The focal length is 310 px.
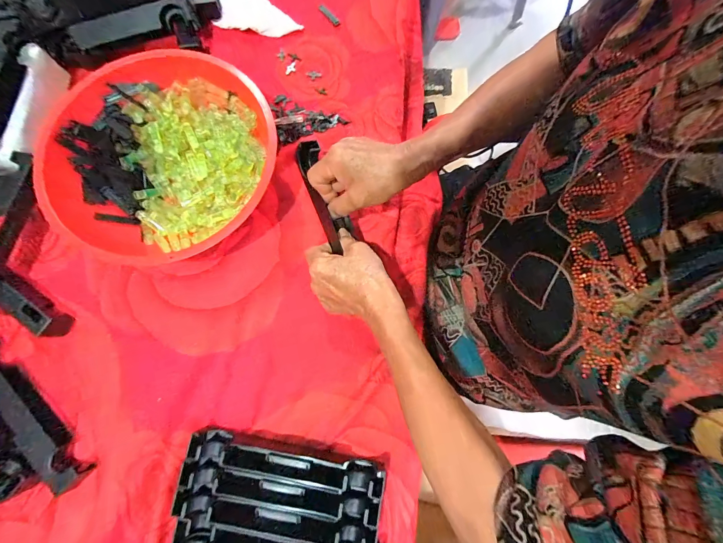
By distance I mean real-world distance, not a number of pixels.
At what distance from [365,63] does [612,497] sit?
52.5 cm

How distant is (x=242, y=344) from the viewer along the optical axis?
1.159 feet

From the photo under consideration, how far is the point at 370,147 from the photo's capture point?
0.308 metres

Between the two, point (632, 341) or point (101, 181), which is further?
point (101, 181)

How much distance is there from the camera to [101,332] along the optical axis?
0.365m

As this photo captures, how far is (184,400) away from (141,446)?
64 mm

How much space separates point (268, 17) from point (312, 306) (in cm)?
42.5

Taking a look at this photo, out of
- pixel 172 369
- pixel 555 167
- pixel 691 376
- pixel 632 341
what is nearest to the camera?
pixel 691 376

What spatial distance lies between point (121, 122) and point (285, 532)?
478 millimetres

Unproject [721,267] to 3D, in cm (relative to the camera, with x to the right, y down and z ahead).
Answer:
(15.1, -0.2, 13.1)

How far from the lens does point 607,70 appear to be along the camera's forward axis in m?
0.201

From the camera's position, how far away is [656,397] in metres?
0.147

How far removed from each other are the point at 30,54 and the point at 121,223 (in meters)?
0.257

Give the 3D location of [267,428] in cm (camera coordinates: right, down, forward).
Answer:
(-10.0, 16.7, 33.5)

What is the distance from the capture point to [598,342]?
0.589 feet

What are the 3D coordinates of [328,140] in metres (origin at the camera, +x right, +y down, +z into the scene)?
(-0.045, -0.176, 0.422)

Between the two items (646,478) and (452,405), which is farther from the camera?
(452,405)

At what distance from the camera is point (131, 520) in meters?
0.321

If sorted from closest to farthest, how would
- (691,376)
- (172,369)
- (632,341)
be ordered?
1. (691,376)
2. (632,341)
3. (172,369)

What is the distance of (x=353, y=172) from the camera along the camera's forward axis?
0.301 m

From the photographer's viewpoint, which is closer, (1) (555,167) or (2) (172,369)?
(1) (555,167)

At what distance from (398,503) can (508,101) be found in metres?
0.413

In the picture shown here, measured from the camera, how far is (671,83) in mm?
158
